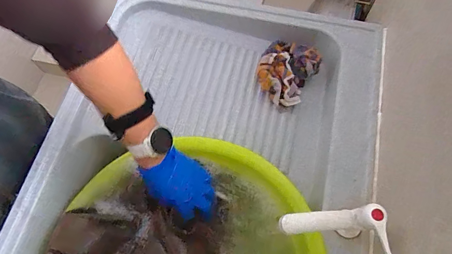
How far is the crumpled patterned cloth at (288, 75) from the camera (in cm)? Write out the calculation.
Edge pixels: (309, 46), (274, 105)
Physical span ≈ 14.0 cm
Span in the image = √((309 - 274)² + (105 - 46)²) = 69 px
Focal length ≈ 320 px
Depth = focal length · physical span / span in the image = 320 · 14.0 / 69 = 64.9 cm
